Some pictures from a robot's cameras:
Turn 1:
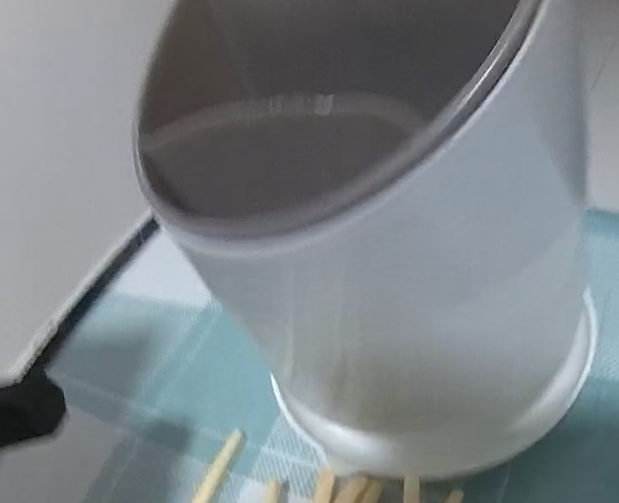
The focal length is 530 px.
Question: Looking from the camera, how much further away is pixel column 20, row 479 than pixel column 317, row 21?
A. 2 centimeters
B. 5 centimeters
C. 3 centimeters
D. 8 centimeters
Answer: D

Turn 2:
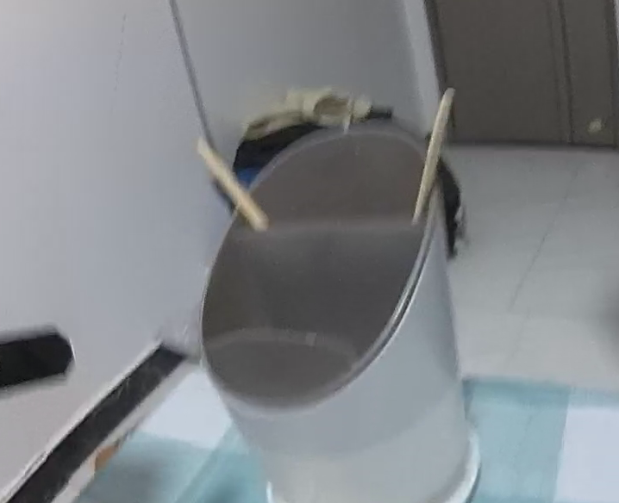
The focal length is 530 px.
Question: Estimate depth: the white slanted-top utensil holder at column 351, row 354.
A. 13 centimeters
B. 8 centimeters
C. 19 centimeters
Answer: C

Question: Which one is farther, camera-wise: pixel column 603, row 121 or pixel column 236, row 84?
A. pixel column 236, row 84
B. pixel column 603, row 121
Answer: B

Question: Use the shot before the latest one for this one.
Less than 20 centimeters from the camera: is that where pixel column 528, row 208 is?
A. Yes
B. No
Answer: A

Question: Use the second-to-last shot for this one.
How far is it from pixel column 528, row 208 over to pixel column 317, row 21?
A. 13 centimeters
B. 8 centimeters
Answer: B

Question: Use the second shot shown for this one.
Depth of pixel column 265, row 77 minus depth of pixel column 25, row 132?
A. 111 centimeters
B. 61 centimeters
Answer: B

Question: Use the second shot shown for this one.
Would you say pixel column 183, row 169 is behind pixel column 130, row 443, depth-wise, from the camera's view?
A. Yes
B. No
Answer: A

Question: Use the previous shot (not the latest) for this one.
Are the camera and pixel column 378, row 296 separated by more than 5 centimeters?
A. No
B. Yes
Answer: B

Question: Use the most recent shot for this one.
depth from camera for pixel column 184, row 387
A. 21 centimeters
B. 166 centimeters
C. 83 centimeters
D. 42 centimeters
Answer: D

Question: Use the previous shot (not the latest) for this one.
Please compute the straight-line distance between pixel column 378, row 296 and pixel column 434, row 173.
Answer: 3 centimeters

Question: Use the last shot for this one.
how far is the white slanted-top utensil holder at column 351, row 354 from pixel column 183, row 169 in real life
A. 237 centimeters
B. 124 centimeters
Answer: B

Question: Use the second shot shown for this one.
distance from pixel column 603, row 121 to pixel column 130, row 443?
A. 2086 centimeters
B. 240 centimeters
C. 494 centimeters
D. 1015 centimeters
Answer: B

